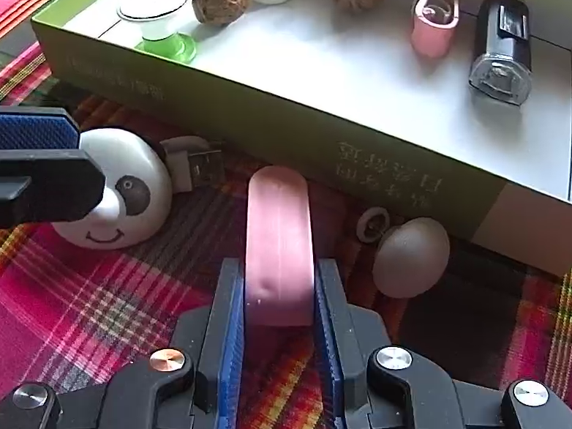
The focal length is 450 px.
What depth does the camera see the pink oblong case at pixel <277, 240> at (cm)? Roughly 11.7 centimetres from the viewpoint.
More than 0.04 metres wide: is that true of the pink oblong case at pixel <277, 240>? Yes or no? no
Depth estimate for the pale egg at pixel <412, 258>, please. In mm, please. 117 millimetres or so.
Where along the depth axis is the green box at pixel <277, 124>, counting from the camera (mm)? The camera is 144 millimetres from the green box at pixel <277, 124>.
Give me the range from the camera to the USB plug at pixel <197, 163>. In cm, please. Looks like 15.7 centimetres.
